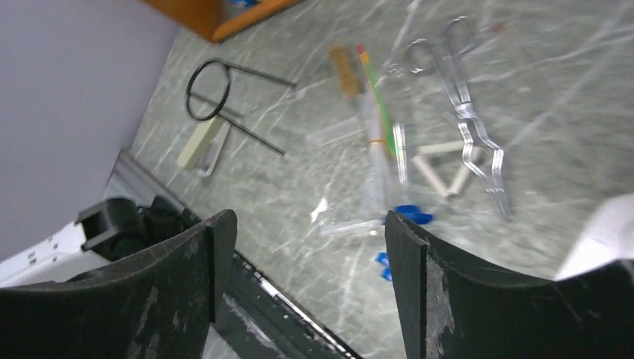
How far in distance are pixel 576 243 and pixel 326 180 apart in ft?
0.909

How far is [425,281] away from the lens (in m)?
0.095

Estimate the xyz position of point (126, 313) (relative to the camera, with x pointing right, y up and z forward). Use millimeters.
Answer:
(-43, -29, 70)

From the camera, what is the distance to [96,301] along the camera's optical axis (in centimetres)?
6.0

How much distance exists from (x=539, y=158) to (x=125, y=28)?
2.417 ft

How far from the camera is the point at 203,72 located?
62.0cm

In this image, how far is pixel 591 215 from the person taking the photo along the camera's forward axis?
0.954ft

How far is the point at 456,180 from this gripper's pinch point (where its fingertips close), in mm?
251

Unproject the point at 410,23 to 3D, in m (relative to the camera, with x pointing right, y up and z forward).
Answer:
(0.113, 0.198, 0.413)

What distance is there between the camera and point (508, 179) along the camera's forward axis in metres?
0.330

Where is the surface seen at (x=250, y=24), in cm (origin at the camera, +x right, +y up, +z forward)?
(-12.7, 27.0, 56.8)

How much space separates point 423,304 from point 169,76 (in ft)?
2.383

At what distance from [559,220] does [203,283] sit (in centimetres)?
32.4

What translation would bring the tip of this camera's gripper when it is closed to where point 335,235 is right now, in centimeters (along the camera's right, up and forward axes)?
(2.2, -5.6, 27.2)

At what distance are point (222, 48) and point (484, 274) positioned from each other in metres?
0.631

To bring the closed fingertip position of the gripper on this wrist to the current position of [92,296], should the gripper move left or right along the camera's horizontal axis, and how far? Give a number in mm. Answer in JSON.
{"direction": "left", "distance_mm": 37}

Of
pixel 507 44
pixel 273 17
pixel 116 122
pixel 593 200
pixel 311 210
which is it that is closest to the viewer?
pixel 593 200

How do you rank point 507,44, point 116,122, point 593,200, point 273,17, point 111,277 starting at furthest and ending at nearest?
point 116,122
point 273,17
point 507,44
point 593,200
point 111,277

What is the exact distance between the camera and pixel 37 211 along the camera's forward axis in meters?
0.648

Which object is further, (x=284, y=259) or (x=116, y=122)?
(x=116, y=122)

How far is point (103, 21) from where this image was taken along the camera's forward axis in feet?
1.981

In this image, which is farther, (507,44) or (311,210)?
(311,210)

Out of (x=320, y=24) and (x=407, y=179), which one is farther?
(x=320, y=24)

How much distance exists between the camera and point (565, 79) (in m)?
0.317

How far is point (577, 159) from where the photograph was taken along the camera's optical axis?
30.2 centimetres

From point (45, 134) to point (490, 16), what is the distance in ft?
2.501

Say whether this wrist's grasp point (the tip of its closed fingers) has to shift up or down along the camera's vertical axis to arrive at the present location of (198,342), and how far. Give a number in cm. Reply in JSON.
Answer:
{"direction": "down", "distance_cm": 3.9}
